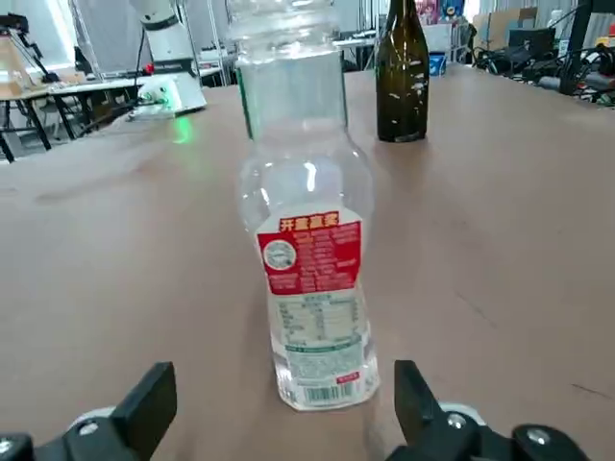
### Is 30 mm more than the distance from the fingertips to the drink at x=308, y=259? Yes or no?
No.

